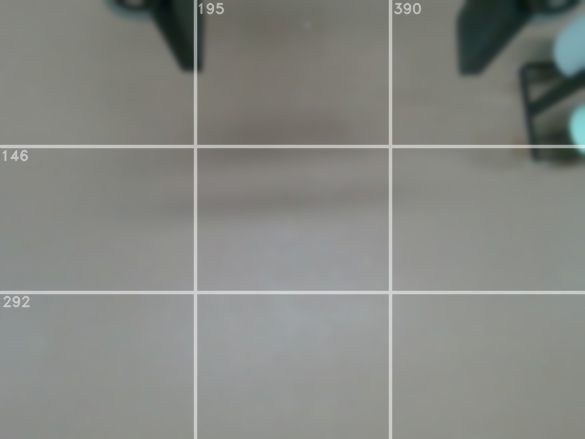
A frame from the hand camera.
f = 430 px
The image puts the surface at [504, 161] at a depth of 56.2 centimetres.
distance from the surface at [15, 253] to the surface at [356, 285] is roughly 43.4 centimetres
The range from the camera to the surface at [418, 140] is 56.5 centimetres.
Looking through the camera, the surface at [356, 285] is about 54.2 centimetres away.
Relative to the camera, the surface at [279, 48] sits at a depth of 58.0 centimetres.
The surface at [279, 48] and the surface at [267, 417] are 47.5 centimetres apart.
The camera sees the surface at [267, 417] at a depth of 52.3 centimetres.
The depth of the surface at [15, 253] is 54.7 centimetres.
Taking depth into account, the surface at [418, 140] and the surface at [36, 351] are 55.2 centimetres apart.
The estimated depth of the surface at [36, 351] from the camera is 53.2 centimetres.
